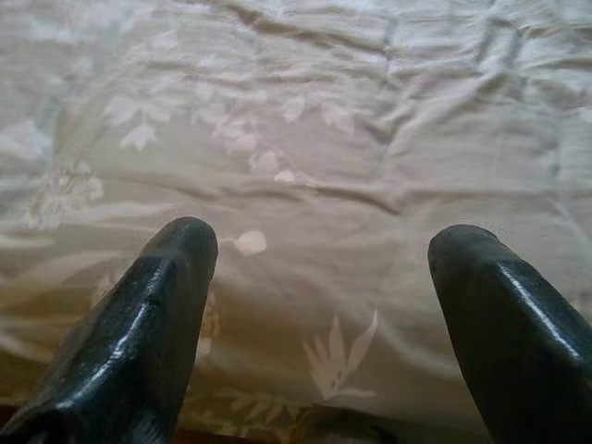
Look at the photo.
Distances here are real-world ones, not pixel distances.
The straight-line distance between point (395, 132) and point (5, 367) is 34 cm.
The straight-line distance between point (531, 329) and point (474, 68) is 36 cm.
The straight-line distance between point (367, 162) and point (379, 401) is 17 cm.
The photo places point (327, 83) at a depth of 33 cm.
For point (474, 68) versus point (367, 162), the deeper object is point (474, 68).
The estimated depth of point (531, 329) from the camera is 6 cm.
As far as I can tell, point (395, 132) is 30 cm from the camera.
Point (5, 367) is at a depth of 26 cm.
